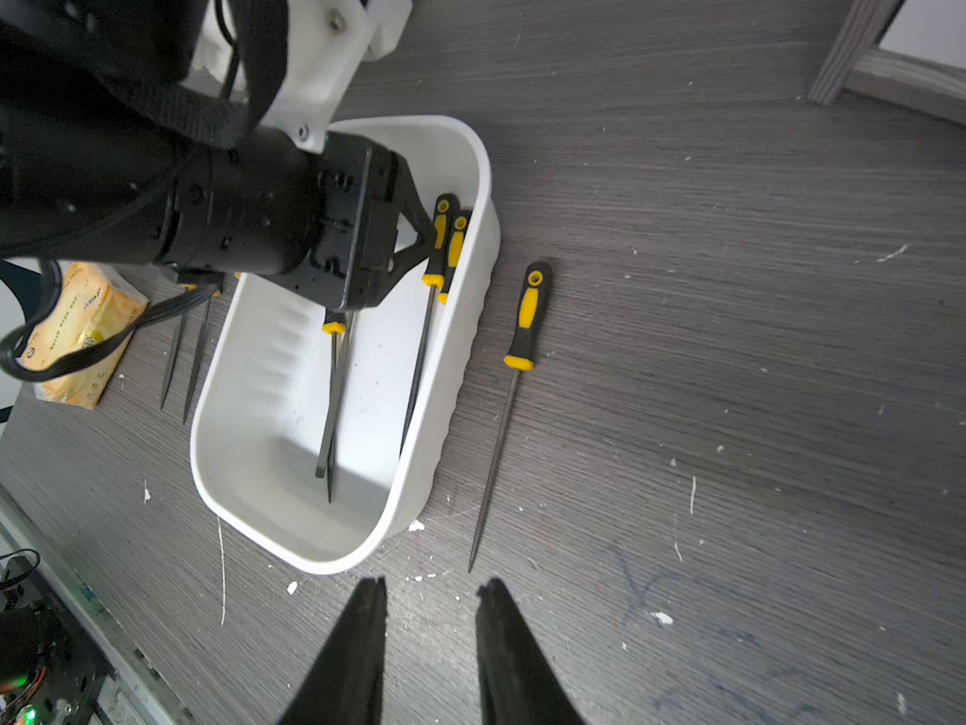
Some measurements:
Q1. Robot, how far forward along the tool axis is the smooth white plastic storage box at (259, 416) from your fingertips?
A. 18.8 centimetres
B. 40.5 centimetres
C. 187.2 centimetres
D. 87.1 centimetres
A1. A

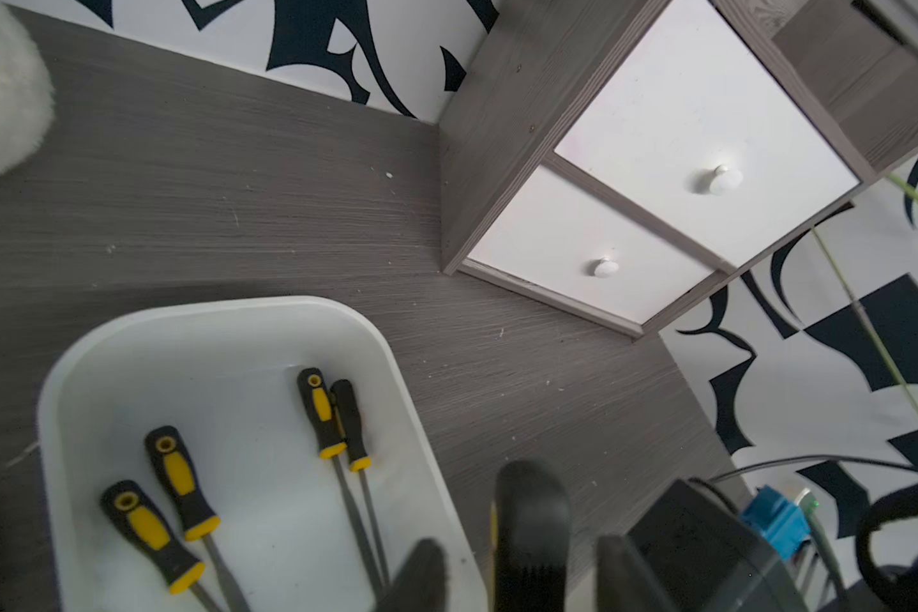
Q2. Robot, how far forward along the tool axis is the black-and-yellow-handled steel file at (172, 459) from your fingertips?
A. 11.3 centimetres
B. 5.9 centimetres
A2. A

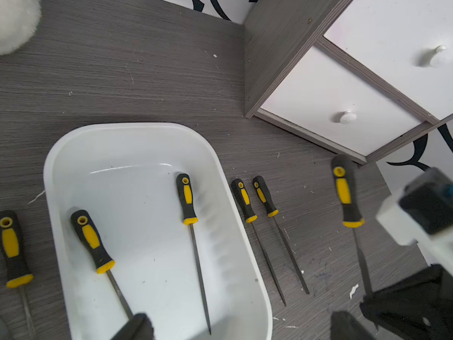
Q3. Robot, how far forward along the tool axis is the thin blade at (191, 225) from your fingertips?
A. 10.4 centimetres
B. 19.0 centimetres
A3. B

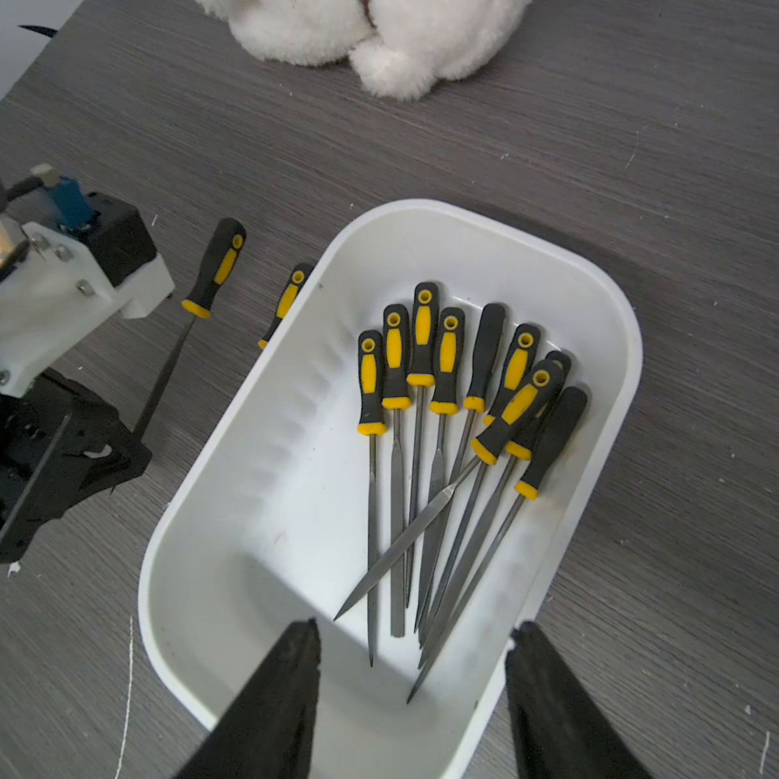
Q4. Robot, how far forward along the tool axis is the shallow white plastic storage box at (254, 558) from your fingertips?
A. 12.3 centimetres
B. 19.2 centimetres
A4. A

